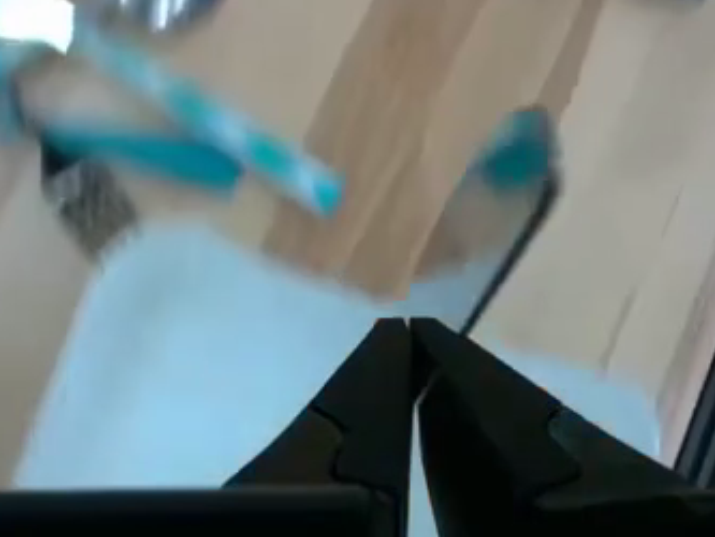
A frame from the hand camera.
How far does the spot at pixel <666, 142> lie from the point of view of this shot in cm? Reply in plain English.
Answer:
Approximately 33.9 centimetres.
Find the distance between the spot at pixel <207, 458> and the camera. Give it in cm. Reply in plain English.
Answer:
Roughly 28.0 centimetres.
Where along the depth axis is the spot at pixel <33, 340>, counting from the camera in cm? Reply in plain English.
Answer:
Its depth is about 26.1 centimetres.
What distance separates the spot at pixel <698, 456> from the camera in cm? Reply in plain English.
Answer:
The camera is 34.7 centimetres from the spot at pixel <698, 456>.
